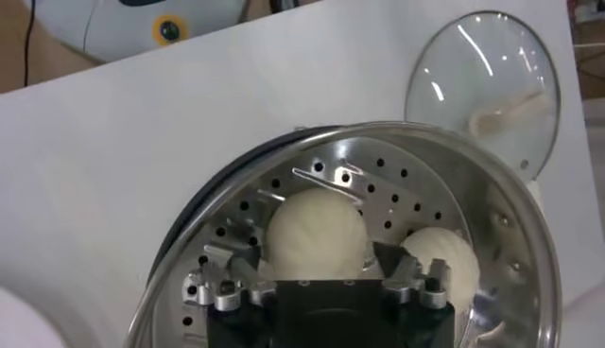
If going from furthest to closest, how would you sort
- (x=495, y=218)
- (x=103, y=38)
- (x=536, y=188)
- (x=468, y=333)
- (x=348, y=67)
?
(x=103, y=38), (x=536, y=188), (x=348, y=67), (x=468, y=333), (x=495, y=218)

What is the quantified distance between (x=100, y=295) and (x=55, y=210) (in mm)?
104

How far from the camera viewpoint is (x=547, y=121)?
0.509m

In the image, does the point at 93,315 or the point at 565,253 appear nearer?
the point at 93,315

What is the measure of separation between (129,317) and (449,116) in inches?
19.25

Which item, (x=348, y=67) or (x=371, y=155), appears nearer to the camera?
(x=371, y=155)

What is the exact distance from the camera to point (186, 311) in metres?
0.233

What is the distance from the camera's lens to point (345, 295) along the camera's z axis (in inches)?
6.09

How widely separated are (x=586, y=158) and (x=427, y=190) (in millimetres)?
477

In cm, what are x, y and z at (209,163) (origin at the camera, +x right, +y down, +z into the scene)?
(-11.1, -1.9, 36.1)

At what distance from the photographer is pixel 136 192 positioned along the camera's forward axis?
0.341 metres

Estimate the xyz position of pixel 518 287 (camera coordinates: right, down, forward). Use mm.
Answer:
(173, 87, 250)

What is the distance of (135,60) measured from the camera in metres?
0.330

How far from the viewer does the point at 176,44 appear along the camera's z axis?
340 millimetres

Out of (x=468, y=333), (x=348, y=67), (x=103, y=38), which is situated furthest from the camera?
(x=103, y=38)

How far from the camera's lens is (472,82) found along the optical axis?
0.457 metres

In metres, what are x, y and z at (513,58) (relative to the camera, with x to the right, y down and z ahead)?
(0.324, -0.188, 0.477)

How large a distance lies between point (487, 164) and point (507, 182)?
2.5 centimetres

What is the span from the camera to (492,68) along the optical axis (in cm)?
46.7

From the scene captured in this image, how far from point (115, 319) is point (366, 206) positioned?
1.016ft

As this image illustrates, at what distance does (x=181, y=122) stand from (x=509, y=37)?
49.1cm

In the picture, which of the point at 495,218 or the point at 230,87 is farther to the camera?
the point at 230,87

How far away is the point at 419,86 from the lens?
1.418ft
